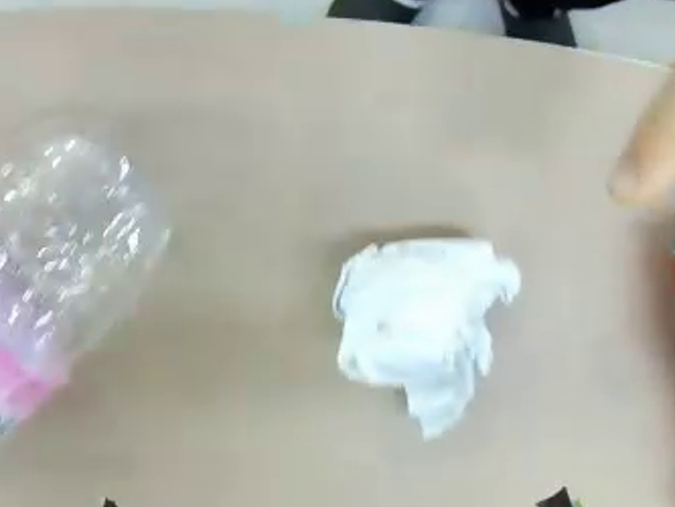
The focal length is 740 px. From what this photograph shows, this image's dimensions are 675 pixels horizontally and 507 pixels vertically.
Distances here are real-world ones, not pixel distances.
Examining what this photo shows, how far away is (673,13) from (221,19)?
1208mm

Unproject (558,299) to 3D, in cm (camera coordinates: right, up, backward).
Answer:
(7.6, -1.5, -24.5)

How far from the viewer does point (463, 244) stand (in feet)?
0.69

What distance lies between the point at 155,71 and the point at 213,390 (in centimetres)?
10.2

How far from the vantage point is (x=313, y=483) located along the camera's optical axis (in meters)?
0.24

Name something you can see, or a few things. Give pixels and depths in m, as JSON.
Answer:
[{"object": "paper wad", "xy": [422, 327], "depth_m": 0.199}]

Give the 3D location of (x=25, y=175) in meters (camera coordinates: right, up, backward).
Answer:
(-0.078, 0.021, -0.174)

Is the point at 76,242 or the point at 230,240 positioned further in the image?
the point at 230,240

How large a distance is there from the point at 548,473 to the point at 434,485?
0.04 metres

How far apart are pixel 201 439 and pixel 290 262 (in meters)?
0.06

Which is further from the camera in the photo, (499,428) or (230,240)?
(499,428)

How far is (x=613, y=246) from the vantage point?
246 millimetres

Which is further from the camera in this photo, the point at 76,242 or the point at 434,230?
the point at 434,230

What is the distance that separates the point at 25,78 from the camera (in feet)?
0.69

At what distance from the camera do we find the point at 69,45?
0.21m

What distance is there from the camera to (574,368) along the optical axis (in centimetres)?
24.9

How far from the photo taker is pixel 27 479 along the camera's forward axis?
0.22 m

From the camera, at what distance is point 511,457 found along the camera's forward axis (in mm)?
250
